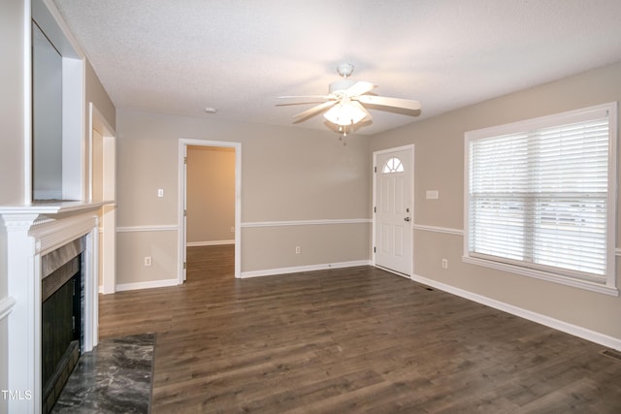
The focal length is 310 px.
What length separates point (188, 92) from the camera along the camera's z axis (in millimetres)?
3500

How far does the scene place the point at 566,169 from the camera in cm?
300

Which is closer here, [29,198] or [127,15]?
[29,198]

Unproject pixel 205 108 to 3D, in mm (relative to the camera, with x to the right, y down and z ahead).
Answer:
(-1405, -1321, 4090)

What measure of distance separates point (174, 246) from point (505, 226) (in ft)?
14.4

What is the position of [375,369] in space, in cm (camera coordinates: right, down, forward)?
(50, 124, 233)

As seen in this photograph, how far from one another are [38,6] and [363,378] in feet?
10.3

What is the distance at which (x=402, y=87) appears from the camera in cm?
329

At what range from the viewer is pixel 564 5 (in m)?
1.91

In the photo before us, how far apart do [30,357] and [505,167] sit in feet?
14.2

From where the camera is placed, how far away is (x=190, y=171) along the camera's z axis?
307 inches

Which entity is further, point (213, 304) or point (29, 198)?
point (213, 304)

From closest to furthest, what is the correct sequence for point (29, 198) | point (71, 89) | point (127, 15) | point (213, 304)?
point (29, 198) → point (127, 15) → point (71, 89) → point (213, 304)

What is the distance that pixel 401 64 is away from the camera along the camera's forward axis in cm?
274

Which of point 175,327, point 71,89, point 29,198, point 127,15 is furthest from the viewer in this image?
point 175,327

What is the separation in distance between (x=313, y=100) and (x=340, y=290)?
2548mm

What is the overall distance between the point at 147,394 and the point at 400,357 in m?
1.89

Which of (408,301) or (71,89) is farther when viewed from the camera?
(408,301)

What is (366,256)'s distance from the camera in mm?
5883

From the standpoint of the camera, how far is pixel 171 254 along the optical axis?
14.6ft

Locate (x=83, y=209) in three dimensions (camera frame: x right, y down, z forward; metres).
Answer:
(-1.52, 0.02, 2.05)

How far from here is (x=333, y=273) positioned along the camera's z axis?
5156mm

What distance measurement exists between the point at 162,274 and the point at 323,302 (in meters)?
2.39
